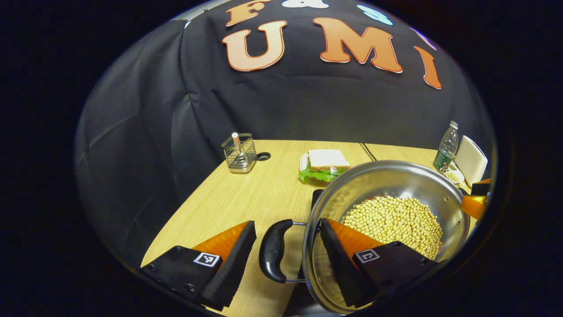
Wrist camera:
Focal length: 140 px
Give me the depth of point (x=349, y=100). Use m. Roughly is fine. 0.46
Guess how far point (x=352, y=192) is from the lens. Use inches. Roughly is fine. 8
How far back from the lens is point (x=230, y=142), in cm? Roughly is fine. 41
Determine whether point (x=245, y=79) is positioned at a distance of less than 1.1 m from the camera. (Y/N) Y
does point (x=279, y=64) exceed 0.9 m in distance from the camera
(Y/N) N
